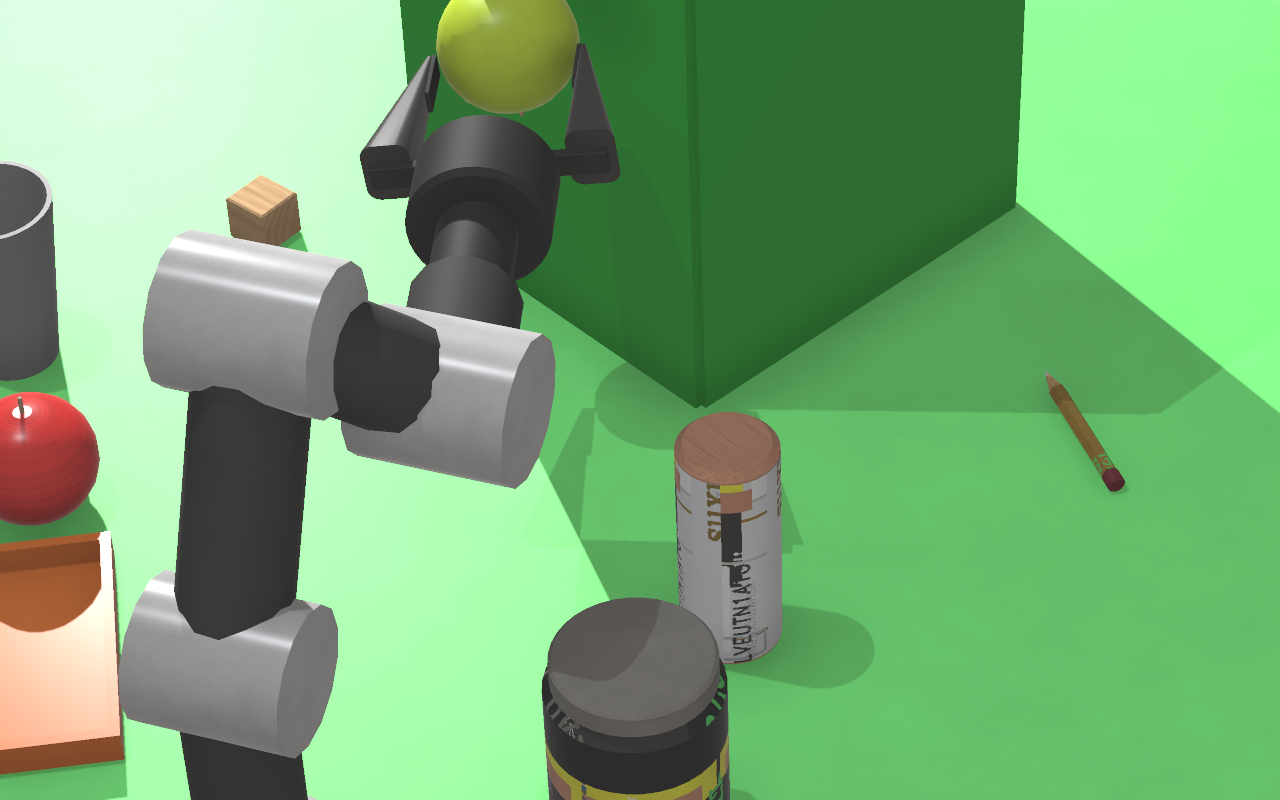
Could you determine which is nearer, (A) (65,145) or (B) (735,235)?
(B) (735,235)

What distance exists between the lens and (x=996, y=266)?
2.151 m

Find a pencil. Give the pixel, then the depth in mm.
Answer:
(1085, 435), 2026 mm

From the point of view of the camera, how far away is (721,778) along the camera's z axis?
176.4 cm

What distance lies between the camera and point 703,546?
73.25 inches

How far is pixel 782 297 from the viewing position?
6.780ft

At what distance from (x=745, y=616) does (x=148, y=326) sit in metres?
0.404

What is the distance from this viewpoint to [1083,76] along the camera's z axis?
7.496ft

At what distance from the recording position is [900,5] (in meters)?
2.011

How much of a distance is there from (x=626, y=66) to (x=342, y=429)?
13.94 inches

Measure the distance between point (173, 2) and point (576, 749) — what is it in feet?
2.668

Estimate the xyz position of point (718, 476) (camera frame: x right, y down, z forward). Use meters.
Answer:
(0.039, 0.038, 1.829)

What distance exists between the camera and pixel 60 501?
198.0 cm

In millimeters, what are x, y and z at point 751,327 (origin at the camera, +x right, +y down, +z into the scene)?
(62, -40, 2059)

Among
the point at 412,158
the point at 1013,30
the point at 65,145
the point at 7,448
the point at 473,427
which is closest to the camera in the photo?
the point at 473,427

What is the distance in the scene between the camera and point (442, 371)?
1.662m

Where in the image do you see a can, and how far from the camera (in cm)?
(730, 531), 184.9 cm

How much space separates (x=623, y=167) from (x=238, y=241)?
40.1 centimetres

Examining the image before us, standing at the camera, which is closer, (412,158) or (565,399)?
(412,158)
